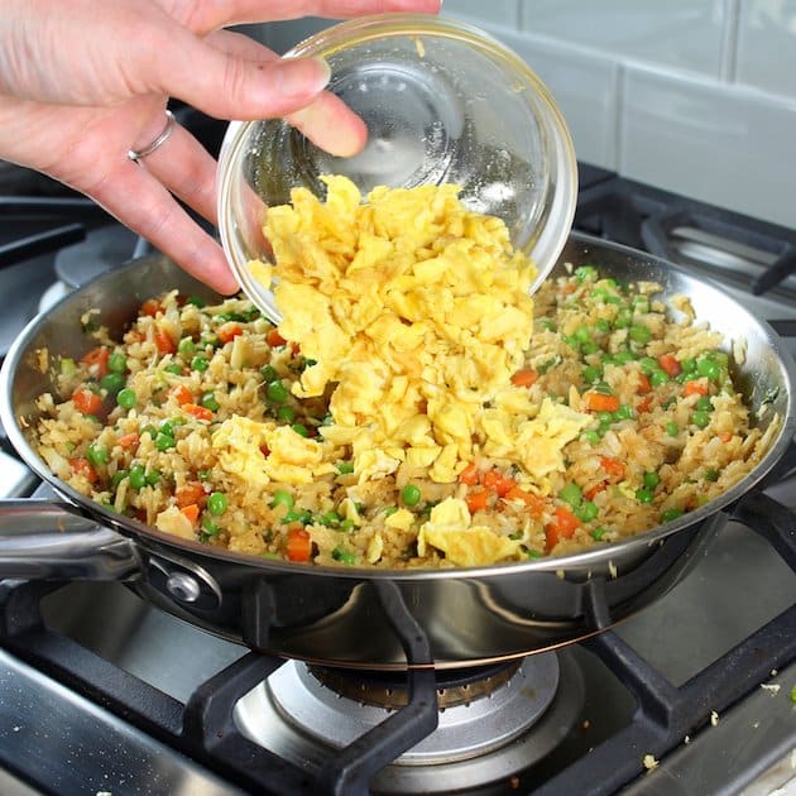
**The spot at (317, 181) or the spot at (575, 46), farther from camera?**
the spot at (575, 46)

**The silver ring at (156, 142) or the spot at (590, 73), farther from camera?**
the spot at (590, 73)

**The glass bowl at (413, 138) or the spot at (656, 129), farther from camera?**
the spot at (656, 129)

